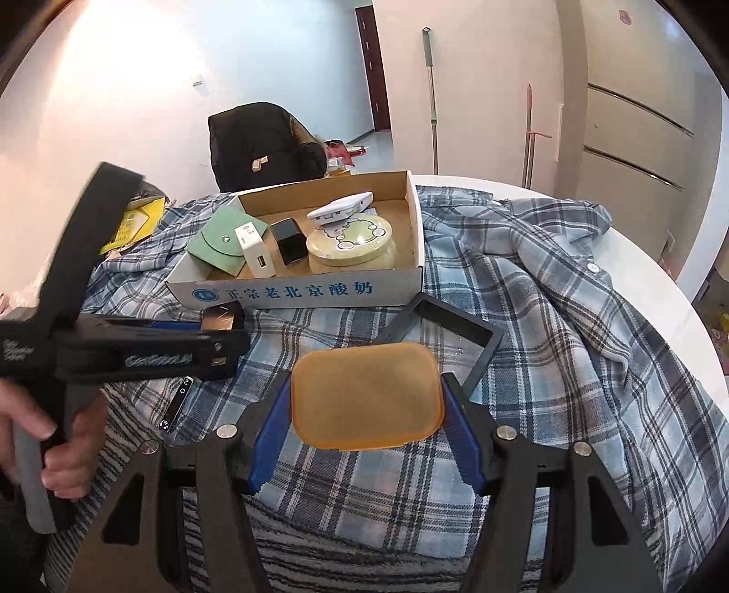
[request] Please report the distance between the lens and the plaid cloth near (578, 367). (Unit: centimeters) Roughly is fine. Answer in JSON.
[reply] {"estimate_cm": 13}
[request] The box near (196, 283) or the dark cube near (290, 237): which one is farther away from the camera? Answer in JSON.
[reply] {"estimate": "dark cube"}
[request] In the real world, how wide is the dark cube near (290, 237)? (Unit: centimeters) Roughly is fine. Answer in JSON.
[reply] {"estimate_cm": 3}
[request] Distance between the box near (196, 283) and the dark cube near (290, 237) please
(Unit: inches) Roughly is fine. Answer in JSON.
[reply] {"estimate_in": 4}
